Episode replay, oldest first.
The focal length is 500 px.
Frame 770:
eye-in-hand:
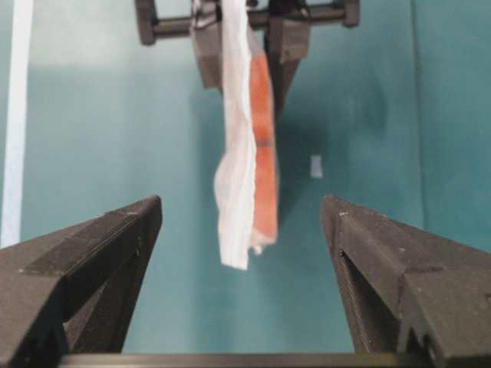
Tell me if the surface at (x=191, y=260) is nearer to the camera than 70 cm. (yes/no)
yes
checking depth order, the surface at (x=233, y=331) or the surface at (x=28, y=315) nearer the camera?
the surface at (x=28, y=315)
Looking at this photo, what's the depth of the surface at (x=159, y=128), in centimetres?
42.5 cm
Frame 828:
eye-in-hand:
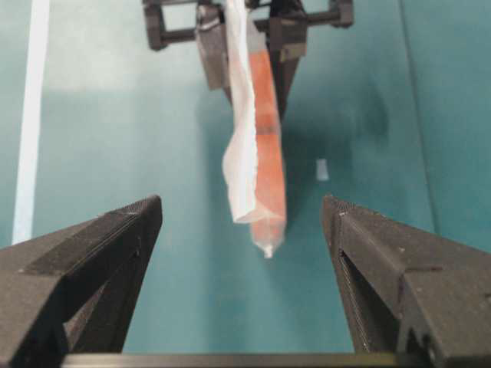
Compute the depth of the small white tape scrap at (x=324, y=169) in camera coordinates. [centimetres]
42.4 cm
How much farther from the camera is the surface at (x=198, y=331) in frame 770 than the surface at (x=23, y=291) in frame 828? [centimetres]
32.2 cm
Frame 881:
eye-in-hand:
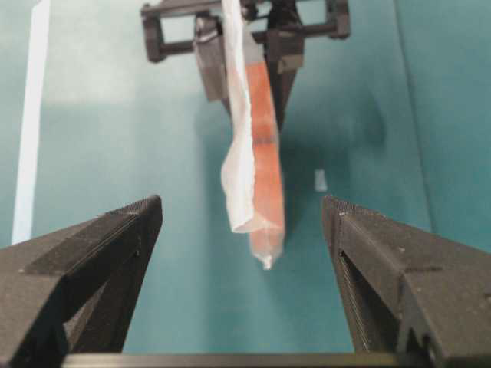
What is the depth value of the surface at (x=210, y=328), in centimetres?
39.5 cm
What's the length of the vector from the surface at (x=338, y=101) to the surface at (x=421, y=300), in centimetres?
38.0 cm
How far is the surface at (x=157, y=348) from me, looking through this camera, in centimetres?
39.5 cm
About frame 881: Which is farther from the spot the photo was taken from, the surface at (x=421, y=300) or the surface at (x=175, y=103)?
the surface at (x=175, y=103)
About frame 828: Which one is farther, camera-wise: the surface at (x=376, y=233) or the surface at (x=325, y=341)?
the surface at (x=325, y=341)
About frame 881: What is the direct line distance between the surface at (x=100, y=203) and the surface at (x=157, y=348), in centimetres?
13.1 cm
